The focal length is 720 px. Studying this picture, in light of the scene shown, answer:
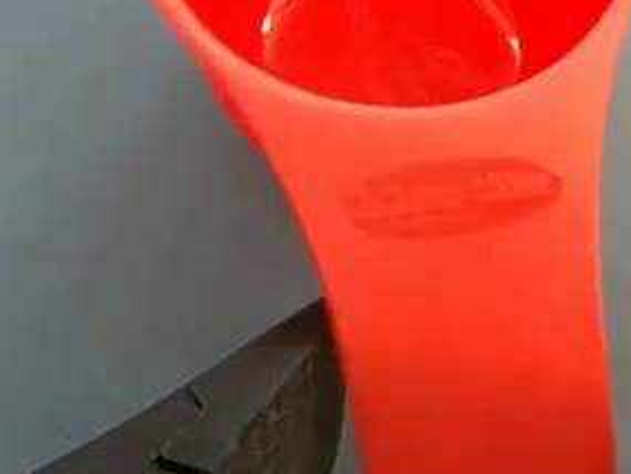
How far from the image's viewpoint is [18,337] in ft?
0.504

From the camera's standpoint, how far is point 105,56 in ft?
0.567

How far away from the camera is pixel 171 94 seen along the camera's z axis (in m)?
0.168

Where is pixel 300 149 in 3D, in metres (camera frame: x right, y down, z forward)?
(-0.002, -0.011, 0.093)

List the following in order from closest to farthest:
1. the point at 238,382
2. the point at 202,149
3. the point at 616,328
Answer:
the point at 238,382 → the point at 616,328 → the point at 202,149

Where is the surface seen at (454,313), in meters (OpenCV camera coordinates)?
(0.019, 0.010, 0.094)

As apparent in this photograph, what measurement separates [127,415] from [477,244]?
84 mm

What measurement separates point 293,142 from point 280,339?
25 millimetres

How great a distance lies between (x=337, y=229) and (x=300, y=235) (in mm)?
61

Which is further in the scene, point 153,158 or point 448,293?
point 153,158

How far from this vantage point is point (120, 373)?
150mm

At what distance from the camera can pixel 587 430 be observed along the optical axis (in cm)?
9.6

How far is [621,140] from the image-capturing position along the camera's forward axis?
0.516 feet

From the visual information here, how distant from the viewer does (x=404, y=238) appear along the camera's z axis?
3.67 inches

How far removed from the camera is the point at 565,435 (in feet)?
0.316

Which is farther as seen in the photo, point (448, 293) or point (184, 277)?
point (184, 277)

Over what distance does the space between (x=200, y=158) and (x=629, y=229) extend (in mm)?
95

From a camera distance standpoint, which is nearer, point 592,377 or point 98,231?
point 592,377

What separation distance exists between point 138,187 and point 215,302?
0.030m

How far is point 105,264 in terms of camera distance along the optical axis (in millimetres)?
156

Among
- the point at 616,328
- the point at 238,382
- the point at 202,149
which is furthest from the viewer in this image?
the point at 202,149

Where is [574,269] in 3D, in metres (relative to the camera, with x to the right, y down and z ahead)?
(0.035, 0.004, 0.093)
